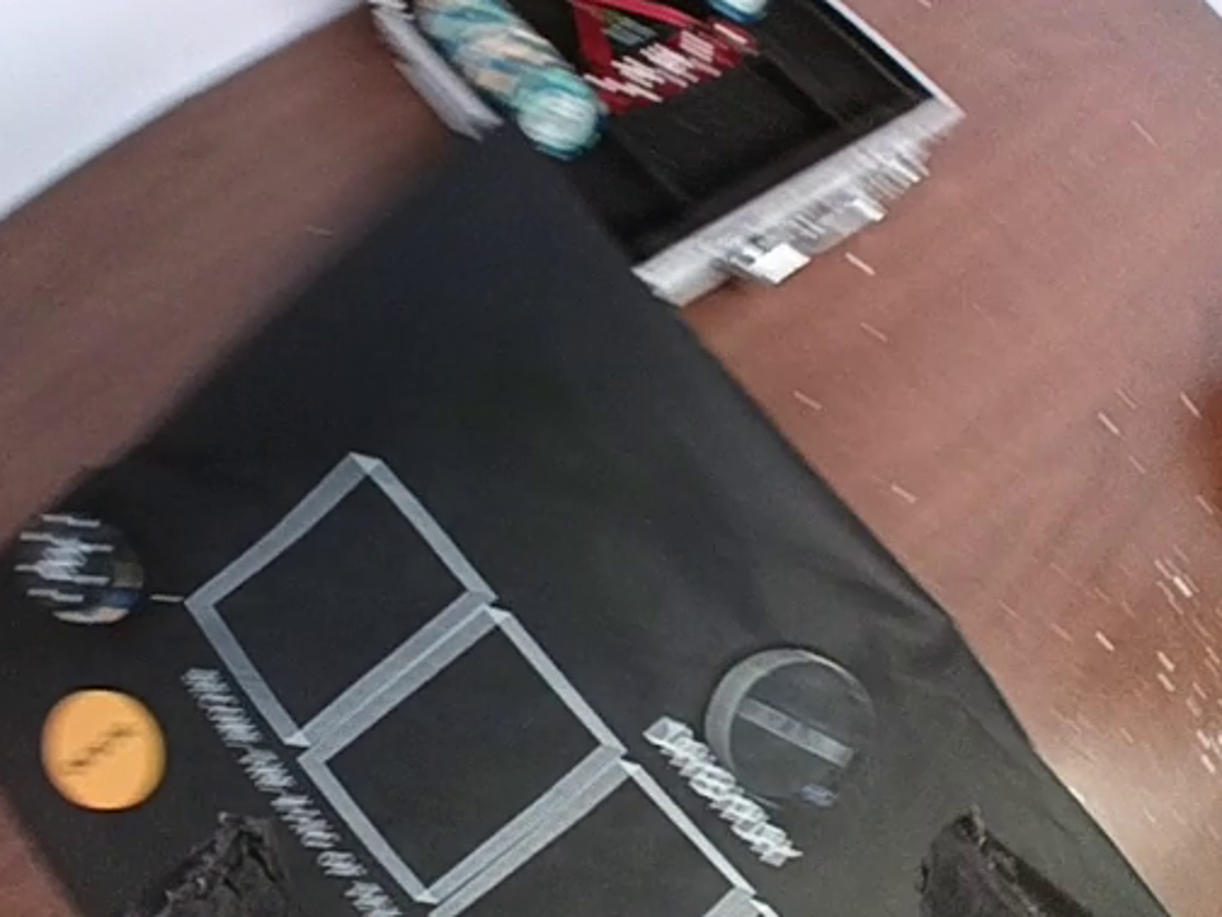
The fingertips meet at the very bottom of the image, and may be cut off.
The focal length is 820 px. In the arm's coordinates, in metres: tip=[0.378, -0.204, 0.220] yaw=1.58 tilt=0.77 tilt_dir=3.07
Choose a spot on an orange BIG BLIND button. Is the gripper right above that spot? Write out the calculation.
Orange BIG BLIND button: at (100, 750)
Where the gripper would land: (570, 784)
Gap right in the image ≈ -0.191 m
Gap up in the image ≈ 0.000 m
Image right, in the arm's axes = (cos(yaw), sin(yaw)) = (cos(1.58), sin(1.58)) = (-0.009, 1.000)
Image up, in the arm's axes = (-sin(yaw), cos(yaw)) = (-1.000, -0.009)
Move = gap right · image right + gap up · image up = -0.191 · (-0.009, 1.000) + 0.000 · (-1.000, -0.009) = (0.002, -0.191) m
New position = tip + move = (0.378, -0.204) + (0.002, -0.191) = (0.380, -0.395) m
Length of the move = √(0.002² + (-0.191)²) = 0.191 m
Lined up (within 0.02 m)? 0.191 ≥ 0.02, so no
